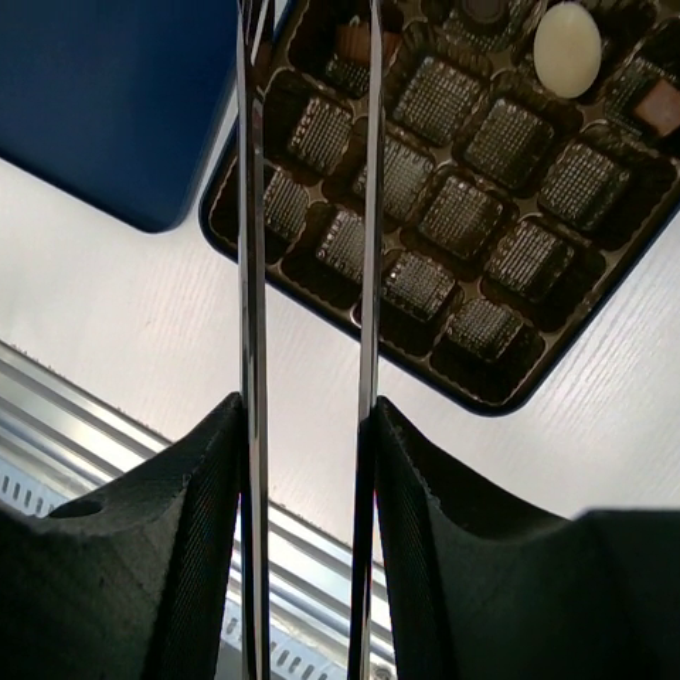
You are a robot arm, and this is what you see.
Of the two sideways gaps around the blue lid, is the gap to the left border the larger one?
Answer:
No
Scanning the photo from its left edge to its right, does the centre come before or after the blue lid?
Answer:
After
